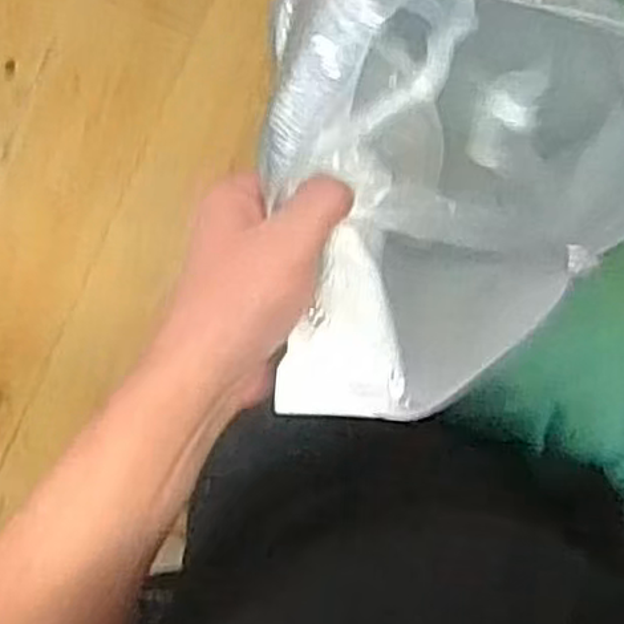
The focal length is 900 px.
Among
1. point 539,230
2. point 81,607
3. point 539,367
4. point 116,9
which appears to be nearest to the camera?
point 81,607

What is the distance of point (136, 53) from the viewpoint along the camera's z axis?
1509mm

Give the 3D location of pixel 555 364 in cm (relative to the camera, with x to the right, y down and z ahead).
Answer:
(18.2, 3.9, 67.3)

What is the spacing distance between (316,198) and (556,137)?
0.186 metres

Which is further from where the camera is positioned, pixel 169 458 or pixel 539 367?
pixel 539 367

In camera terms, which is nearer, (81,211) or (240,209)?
(240,209)

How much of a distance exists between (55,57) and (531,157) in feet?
3.889

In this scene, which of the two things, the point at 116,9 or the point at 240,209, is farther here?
the point at 116,9

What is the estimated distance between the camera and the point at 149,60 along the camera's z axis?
1512 mm

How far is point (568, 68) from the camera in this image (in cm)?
50.9

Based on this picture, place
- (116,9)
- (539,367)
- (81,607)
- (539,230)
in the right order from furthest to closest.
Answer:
(116,9), (539,367), (539,230), (81,607)

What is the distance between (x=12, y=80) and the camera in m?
1.502

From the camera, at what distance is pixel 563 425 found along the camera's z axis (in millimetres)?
685

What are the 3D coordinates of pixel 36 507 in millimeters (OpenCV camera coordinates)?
(-115, 82, 378)

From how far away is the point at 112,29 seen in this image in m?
1.498

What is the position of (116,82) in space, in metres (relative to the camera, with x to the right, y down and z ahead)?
(-0.333, -0.389, 1.519)

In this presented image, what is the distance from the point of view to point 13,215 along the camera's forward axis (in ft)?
5.074

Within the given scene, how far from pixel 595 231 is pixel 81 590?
0.315 metres

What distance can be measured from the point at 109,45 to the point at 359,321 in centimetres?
123.6

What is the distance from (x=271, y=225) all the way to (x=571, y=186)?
0.201 metres

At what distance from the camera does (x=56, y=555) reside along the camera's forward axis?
373 mm

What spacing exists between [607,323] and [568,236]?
0.641ft

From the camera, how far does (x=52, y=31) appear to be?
4.876 ft
